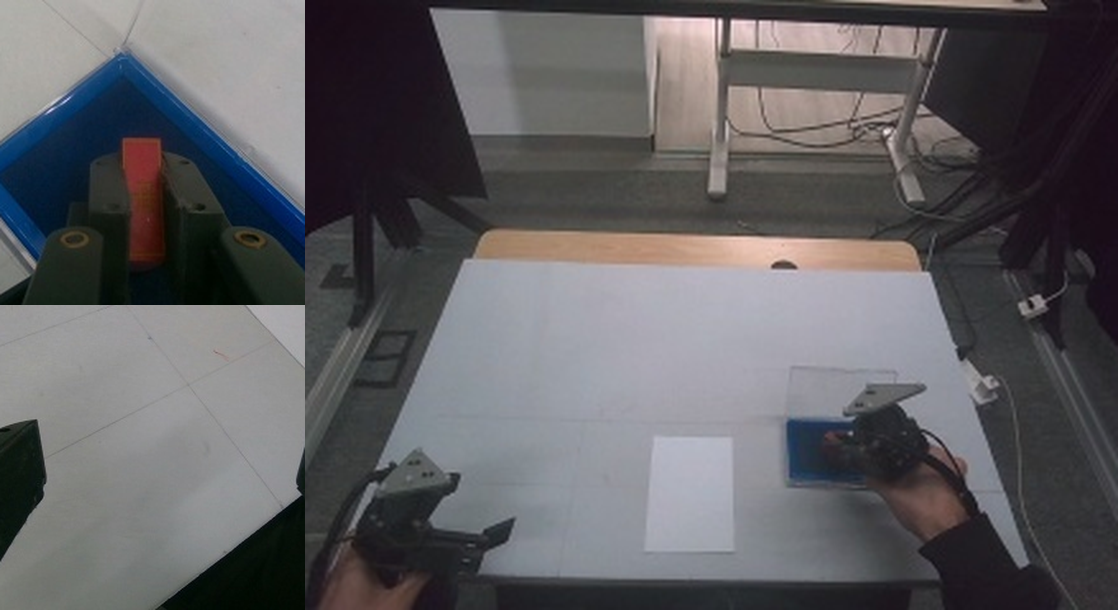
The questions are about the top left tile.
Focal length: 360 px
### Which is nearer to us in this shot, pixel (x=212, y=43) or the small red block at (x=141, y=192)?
Should be the small red block at (x=141, y=192).

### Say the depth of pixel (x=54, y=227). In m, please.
0.122m.

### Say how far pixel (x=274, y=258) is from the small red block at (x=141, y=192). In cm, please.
Around 3.9cm.

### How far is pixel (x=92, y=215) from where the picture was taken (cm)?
Its depth is about 7.7cm.

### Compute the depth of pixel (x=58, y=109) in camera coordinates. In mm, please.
I'd estimate 137mm.

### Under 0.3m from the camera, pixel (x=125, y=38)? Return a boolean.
True

